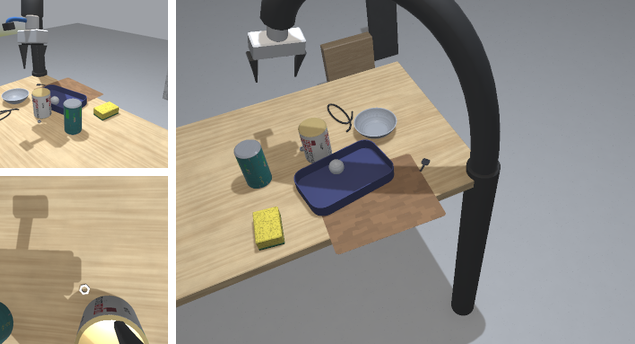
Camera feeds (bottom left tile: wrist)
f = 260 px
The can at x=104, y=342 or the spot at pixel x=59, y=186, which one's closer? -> the can at x=104, y=342
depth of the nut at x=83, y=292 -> 36.9 centimeters
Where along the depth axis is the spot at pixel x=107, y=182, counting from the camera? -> 36.4 centimeters
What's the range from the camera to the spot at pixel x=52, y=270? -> 37.7 centimeters
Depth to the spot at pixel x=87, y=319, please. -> 27.8 centimeters
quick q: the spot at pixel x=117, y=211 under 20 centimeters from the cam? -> nope
